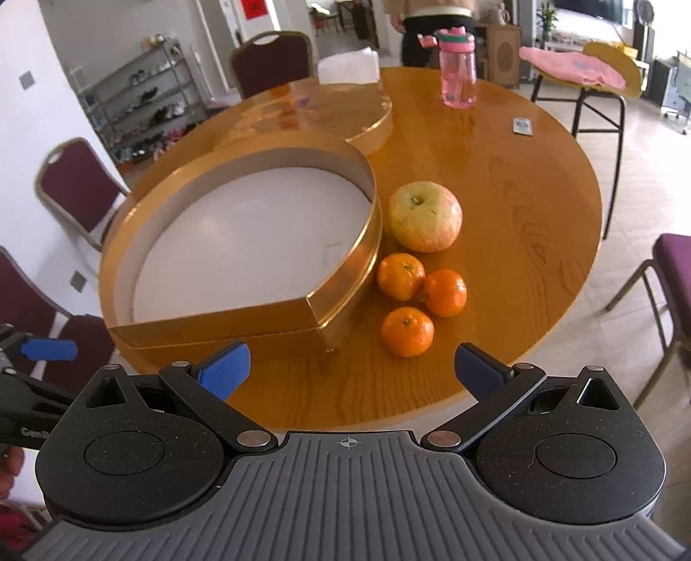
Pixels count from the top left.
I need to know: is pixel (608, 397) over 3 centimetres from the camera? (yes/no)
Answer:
Yes.
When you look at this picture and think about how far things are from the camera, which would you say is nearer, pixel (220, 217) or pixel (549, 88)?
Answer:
pixel (220, 217)
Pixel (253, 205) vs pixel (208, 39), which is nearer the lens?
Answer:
pixel (253, 205)
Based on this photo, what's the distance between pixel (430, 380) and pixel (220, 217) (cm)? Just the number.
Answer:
35.8
